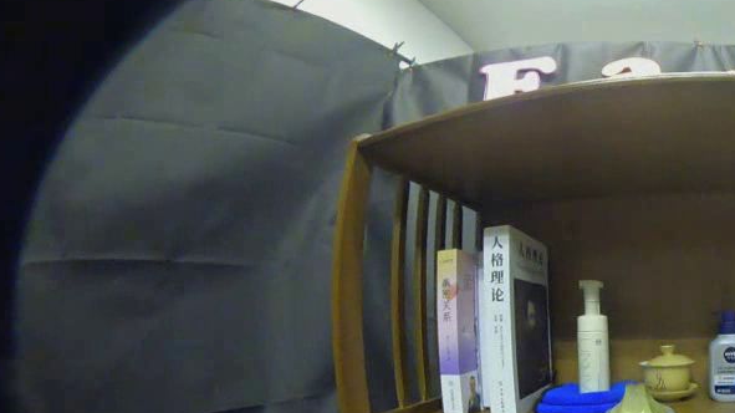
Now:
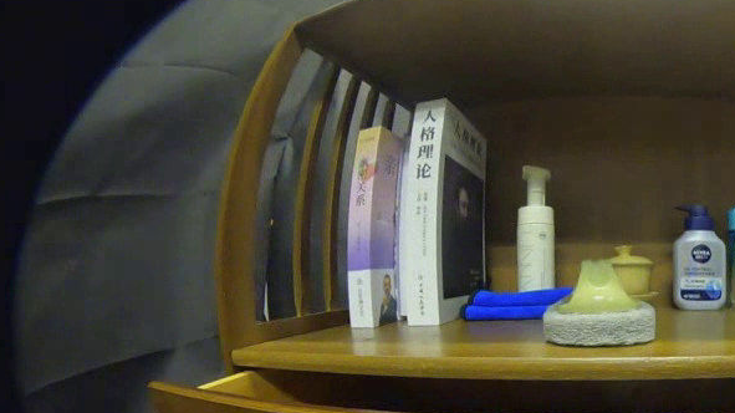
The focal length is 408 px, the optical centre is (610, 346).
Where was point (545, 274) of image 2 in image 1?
[601, 374]
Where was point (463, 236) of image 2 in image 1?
[532, 342]
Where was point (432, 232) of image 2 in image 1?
[508, 346]
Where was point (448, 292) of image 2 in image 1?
[523, 392]
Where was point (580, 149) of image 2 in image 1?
[629, 249]
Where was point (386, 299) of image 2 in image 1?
[472, 395]
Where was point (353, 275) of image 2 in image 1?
[446, 377]
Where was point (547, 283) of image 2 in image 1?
[603, 382]
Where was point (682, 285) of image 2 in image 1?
[715, 381]
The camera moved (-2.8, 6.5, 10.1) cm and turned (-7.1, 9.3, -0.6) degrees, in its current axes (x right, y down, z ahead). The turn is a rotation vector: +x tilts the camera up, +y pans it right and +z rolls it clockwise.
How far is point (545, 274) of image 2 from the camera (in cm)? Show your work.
Same point in image 1: (601, 374)
Lens distortion: too large to triangulate
Depth ≈ 45.6 cm
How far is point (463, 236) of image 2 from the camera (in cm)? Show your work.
Same point in image 1: (532, 342)
Lens distortion: too large to triangulate
Depth ≈ 42.3 cm
